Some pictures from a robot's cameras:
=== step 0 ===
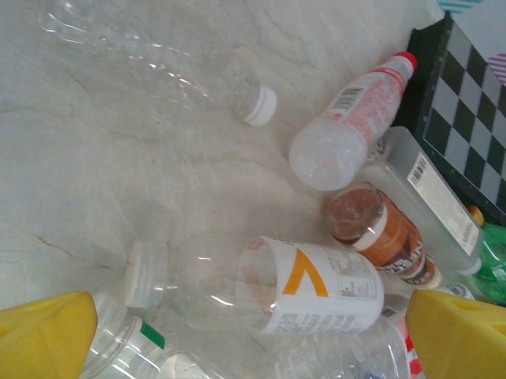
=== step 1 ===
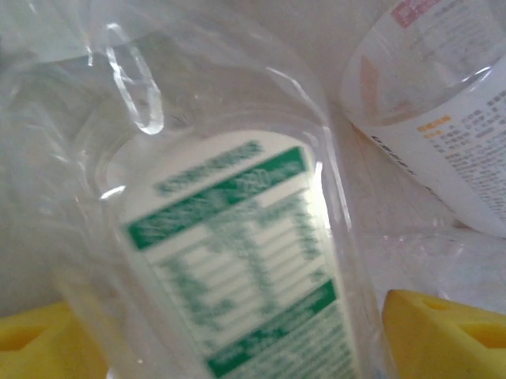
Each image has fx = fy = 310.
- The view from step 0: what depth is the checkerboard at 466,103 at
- Around 35.9 cm
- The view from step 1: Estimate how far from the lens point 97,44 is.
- Around 8.3 cm
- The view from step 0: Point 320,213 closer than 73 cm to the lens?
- Yep
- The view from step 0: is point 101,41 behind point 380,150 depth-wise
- Nope
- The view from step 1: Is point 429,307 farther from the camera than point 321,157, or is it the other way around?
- Point 321,157
